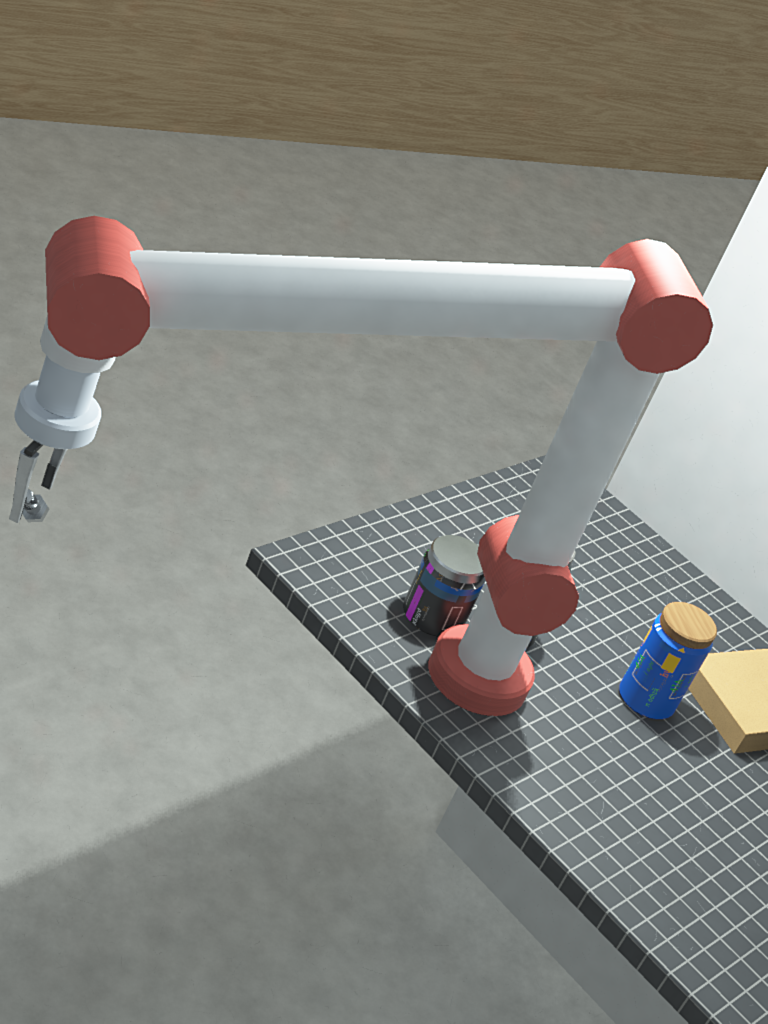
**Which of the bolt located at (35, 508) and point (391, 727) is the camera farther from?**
point (391, 727)

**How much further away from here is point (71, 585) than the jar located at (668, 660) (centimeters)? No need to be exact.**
135 cm

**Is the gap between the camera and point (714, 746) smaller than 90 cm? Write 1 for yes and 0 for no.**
0

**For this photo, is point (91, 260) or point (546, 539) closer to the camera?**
point (91, 260)

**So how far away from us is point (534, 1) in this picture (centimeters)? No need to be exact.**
514 cm

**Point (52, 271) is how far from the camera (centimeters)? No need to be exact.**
149 cm

